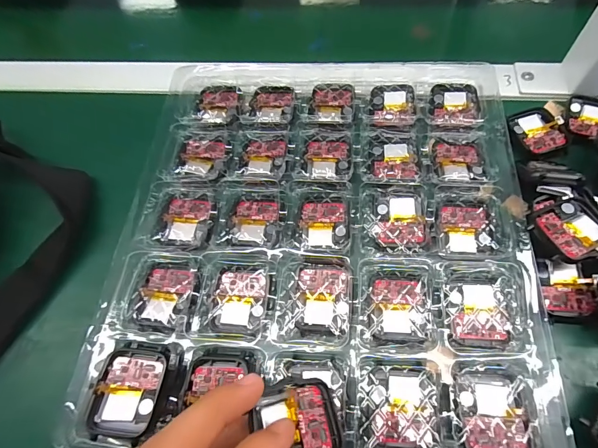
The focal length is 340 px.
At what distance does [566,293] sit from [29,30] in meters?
1.515

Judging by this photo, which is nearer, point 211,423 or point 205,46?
point 211,423

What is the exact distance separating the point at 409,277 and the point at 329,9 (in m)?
0.984

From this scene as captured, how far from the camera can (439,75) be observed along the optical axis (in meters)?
0.278

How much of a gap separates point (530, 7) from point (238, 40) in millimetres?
712

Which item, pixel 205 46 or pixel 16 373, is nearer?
pixel 16 373

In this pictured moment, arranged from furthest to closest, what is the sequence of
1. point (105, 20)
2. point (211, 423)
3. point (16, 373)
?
1. point (105, 20)
2. point (16, 373)
3. point (211, 423)

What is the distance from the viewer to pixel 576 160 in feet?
0.789

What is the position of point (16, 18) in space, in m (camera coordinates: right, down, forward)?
(-0.834, -0.611, 1.089)

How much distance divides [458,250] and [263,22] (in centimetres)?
96.0

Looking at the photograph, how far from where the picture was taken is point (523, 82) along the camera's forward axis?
284mm

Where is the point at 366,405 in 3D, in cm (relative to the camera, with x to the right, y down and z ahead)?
(3.7, 9.8, 18.4)

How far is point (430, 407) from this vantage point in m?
0.179

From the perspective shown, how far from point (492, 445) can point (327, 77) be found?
277mm

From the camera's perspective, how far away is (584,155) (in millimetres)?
237

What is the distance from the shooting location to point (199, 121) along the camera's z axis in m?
0.291

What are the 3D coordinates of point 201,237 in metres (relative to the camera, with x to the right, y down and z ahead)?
(-0.065, 0.009, 0.240)

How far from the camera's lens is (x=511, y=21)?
2.148 feet

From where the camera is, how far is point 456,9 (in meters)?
0.641

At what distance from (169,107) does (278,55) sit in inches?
33.10

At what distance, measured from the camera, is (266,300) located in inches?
8.57

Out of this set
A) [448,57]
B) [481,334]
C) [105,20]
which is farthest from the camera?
[105,20]

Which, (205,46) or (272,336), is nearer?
(272,336)
